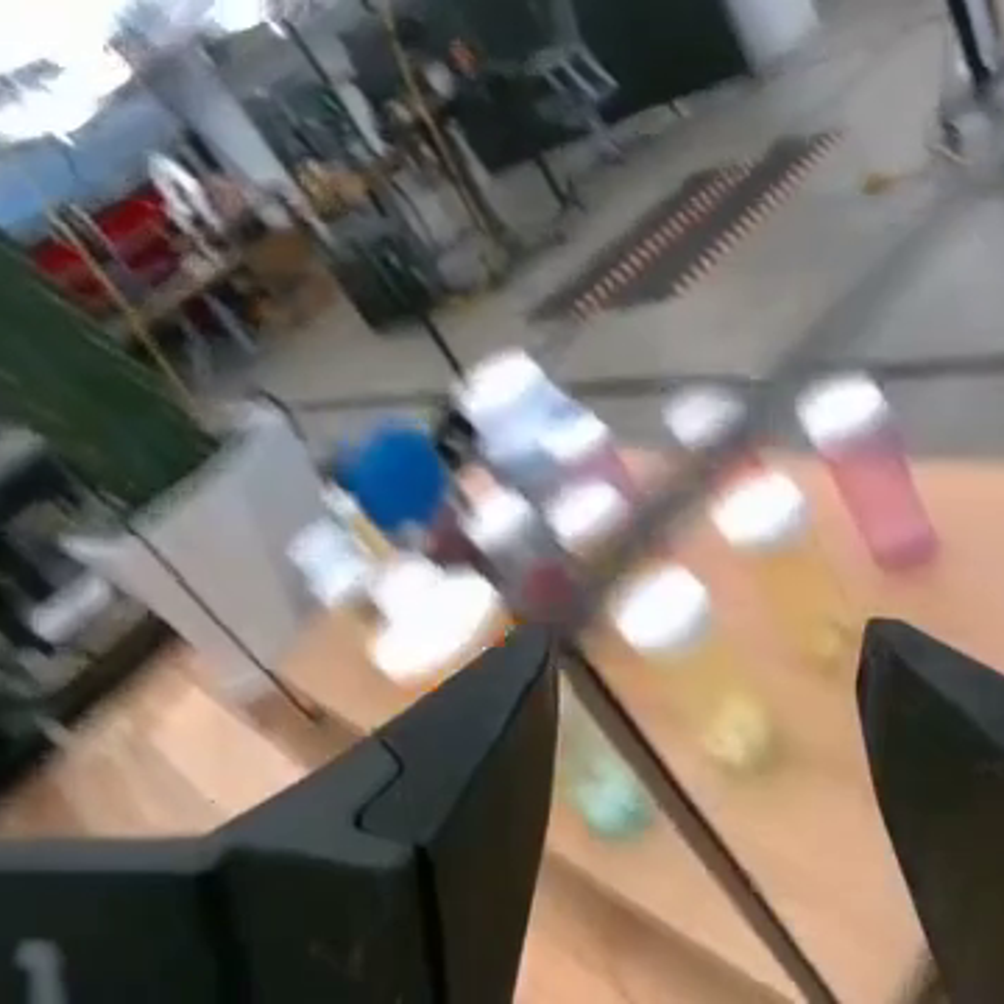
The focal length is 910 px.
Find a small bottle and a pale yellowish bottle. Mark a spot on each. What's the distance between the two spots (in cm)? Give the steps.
Small bottle: at (843, 405), depth ≈ 29.0 cm
Pale yellowish bottle: at (762, 506), depth ≈ 26.8 cm
Gap across the image ≈ 4.4 cm
Depth gap = 29.0 - 26.8 = 2.2 cm
Distance = √(gap across the image² + depth gap²) = √(4.4² + 2.2²) = 4.9 cm
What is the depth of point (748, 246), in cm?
356.8
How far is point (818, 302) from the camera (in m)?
2.84
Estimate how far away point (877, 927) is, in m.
0.21
